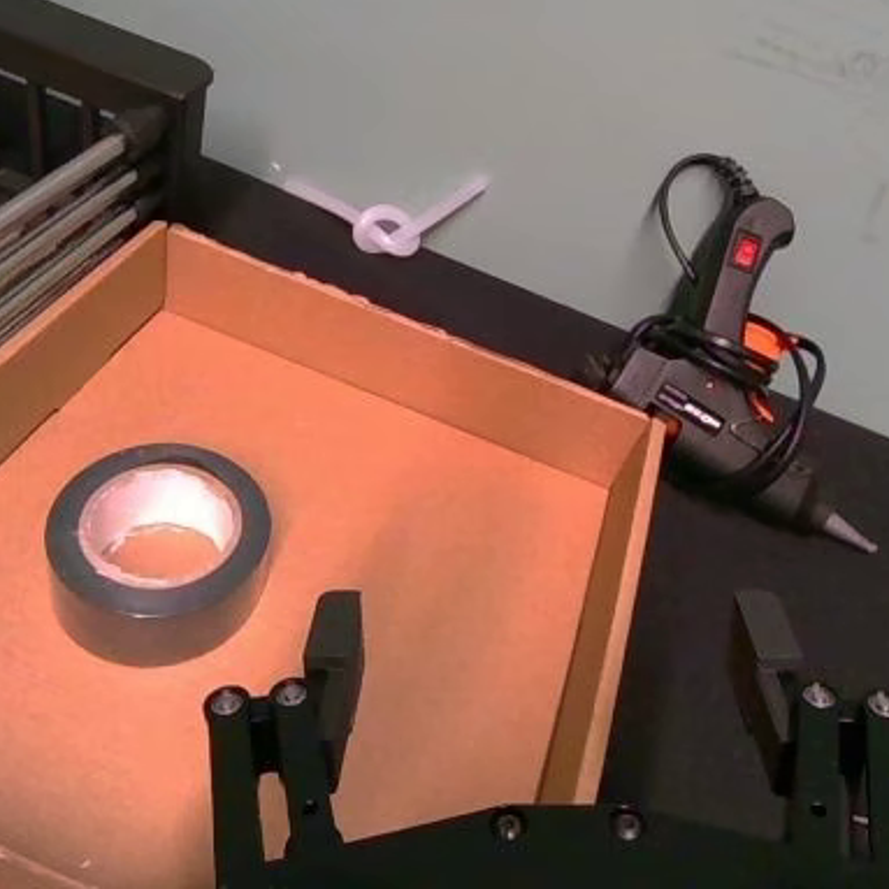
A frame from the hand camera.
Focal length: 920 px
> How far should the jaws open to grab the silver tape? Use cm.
5.5 cm
